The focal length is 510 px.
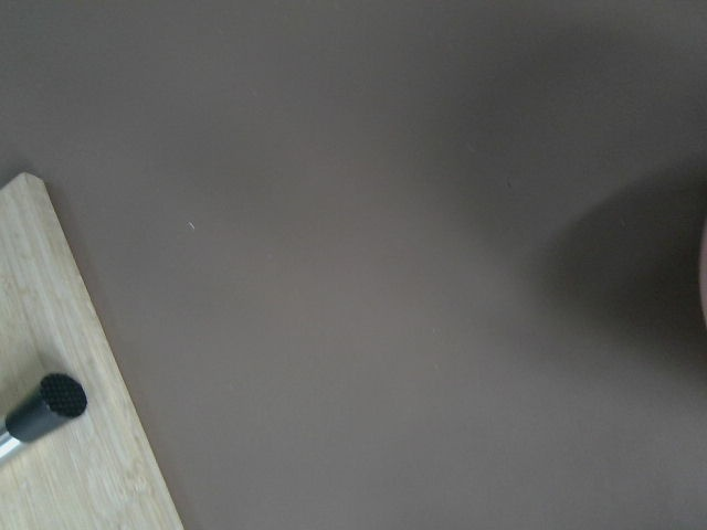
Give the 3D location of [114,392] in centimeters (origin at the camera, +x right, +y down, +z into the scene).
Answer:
(-13.9, 7.5, 29.6)

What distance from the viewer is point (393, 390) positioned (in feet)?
0.88

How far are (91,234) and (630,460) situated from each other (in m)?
0.33

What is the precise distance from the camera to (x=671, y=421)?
9.21 inches

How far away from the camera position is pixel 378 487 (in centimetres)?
26.3

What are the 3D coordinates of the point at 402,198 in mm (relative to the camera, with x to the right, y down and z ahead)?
(26, -36, 279)

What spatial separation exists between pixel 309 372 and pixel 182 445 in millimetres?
86

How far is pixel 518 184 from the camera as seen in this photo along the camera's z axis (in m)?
0.26

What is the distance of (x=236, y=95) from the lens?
0.31 metres

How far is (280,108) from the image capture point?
30.3cm

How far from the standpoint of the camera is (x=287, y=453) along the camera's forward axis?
0.907 feet

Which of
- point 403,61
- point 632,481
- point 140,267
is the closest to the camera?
point 632,481

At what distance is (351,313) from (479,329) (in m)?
0.07

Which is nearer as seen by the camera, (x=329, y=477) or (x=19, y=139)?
(x=329, y=477)

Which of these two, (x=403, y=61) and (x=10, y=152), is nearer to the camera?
(x=403, y=61)

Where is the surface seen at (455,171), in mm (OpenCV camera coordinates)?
(55, -50, 276)

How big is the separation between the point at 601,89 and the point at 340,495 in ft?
0.82

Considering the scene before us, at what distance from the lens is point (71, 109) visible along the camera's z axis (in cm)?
34.1

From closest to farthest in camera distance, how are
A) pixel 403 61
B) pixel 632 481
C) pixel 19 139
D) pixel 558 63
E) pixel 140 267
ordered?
pixel 632 481 → pixel 558 63 → pixel 403 61 → pixel 140 267 → pixel 19 139

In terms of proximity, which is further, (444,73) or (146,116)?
(146,116)

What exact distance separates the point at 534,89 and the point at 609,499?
0.20m

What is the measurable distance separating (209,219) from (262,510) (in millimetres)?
167

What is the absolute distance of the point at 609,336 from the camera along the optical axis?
24.5cm
